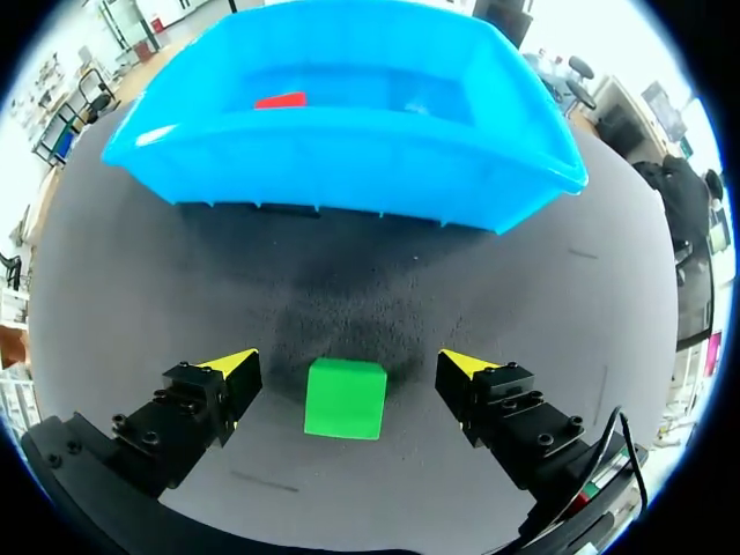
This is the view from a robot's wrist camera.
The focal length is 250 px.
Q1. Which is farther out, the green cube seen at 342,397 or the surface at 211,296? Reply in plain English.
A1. I think the surface at 211,296.

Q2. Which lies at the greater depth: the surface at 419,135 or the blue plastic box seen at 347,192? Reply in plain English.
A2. That would be the blue plastic box seen at 347,192.

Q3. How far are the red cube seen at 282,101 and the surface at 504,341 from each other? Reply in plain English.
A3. Somewhere around 18.5 cm.

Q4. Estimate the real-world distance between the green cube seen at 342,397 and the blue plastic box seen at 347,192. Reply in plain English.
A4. The distance is about 8.8 cm.

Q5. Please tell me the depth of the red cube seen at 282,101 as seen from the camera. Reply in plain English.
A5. 11.1 cm from the camera.

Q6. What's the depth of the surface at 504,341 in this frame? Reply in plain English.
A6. 11.5 cm or so.

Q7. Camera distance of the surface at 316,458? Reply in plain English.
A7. Close to 10.1 cm.

